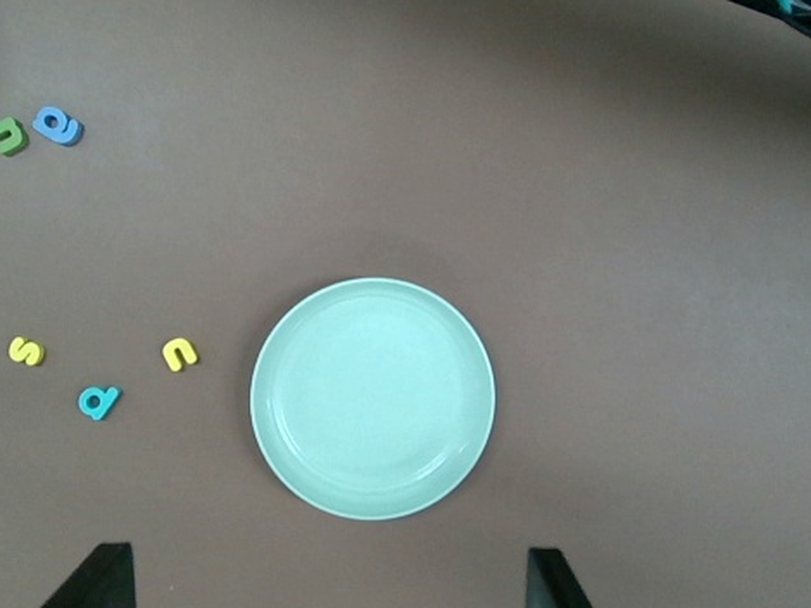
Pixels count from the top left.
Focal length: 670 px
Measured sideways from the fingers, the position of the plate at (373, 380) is 9 mm right.
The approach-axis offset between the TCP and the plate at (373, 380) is 396 mm.
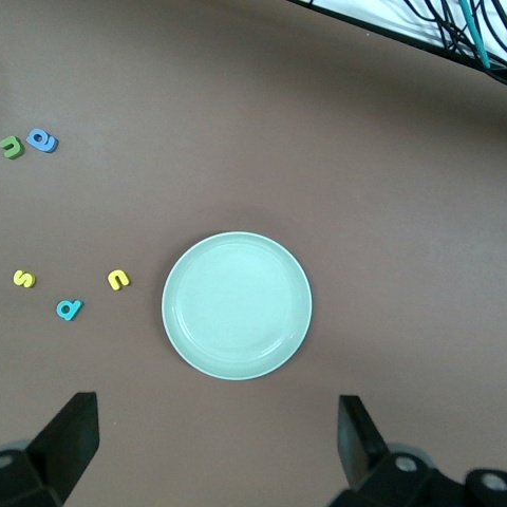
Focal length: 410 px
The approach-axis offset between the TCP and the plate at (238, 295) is 396 mm.
